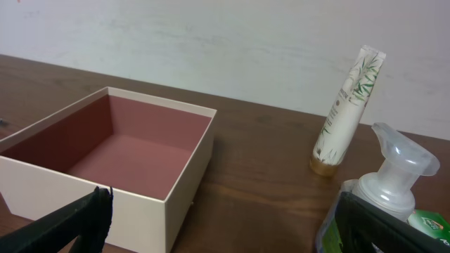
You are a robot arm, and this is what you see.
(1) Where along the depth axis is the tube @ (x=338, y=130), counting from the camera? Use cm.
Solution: 33.5cm
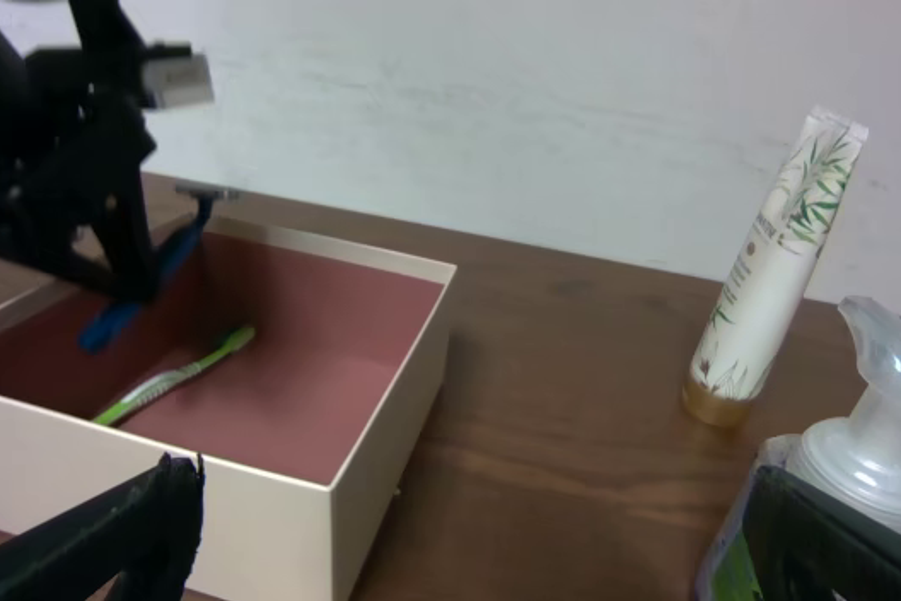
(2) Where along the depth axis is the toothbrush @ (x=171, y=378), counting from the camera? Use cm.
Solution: 34.8cm
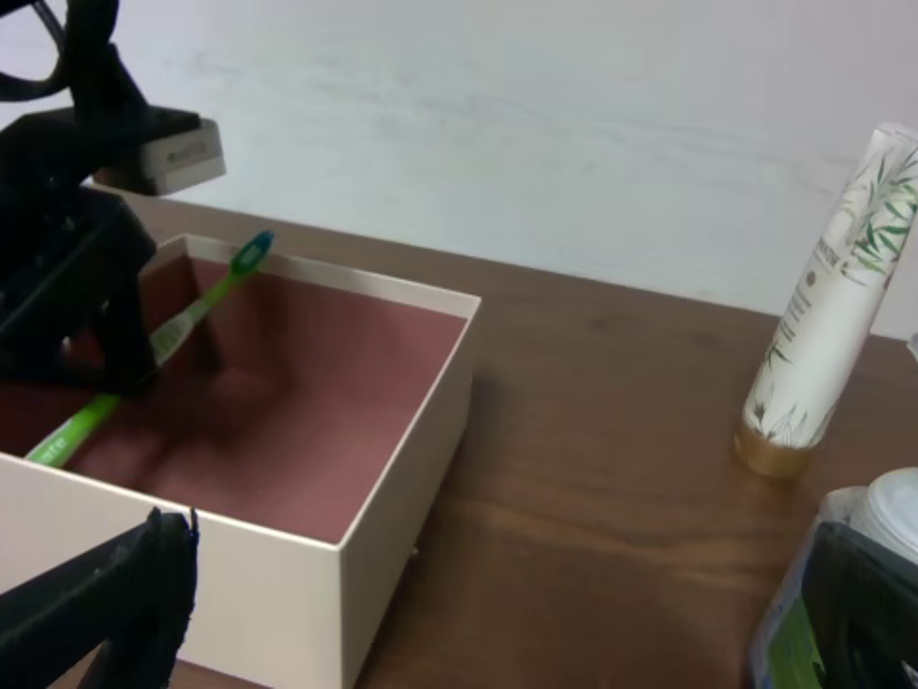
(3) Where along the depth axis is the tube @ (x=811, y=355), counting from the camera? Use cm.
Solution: 33.5cm
